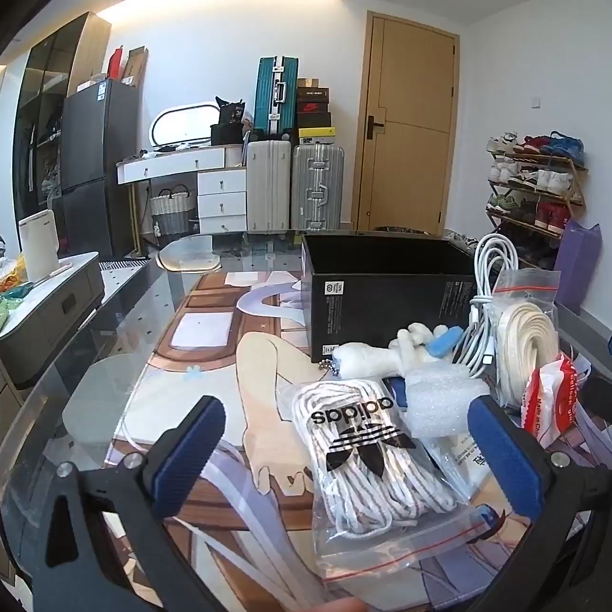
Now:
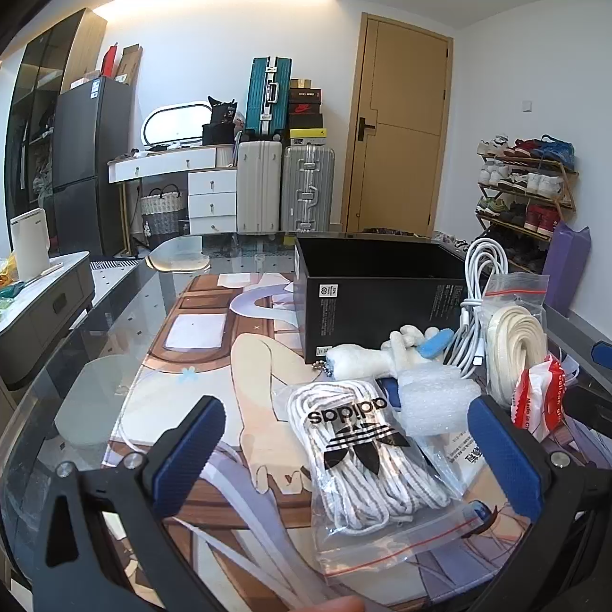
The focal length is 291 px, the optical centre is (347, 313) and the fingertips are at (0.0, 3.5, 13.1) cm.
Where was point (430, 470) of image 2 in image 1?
[437, 472]
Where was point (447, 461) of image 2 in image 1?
[454, 463]
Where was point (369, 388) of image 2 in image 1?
[375, 388]
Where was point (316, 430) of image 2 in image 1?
[319, 431]
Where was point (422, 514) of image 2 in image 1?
[427, 518]
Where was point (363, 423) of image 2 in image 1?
[367, 424]
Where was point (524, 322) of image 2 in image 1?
[535, 320]
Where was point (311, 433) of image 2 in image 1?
[315, 434]
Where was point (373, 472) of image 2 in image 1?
[377, 474]
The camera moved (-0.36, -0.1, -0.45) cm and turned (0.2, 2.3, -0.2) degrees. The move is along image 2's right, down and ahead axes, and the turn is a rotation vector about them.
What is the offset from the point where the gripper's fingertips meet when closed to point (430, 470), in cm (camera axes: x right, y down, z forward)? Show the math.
Match in image 1: (437, 472)
Lens distortion: too large to triangulate
Depth by eye ~ 13.5 cm
Right of the camera ~ 4.5 cm
Down from the camera ~ 8.4 cm
From the fingertips = (right, down, depth) - fingertips = (4.5, 8.4, 13.5) - (0.0, 3.5, 13.1) = (4.5, 4.9, 0.4) cm
Would the fingertips close on that exact spot? no
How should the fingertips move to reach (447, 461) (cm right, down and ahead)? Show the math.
Match in image 1: (454, 463)
Lens distortion: too large to triangulate
Depth by eye ~ 14.4 cm
Right of the camera ~ 5.7 cm
Down from the camera ~ 8.5 cm
From the fingertips = (right, down, depth) - fingertips = (5.7, 8.5, 14.4) - (0.0, 3.5, 13.1) = (5.7, 5.0, 1.3) cm
Would the fingertips close on that exact spot? no
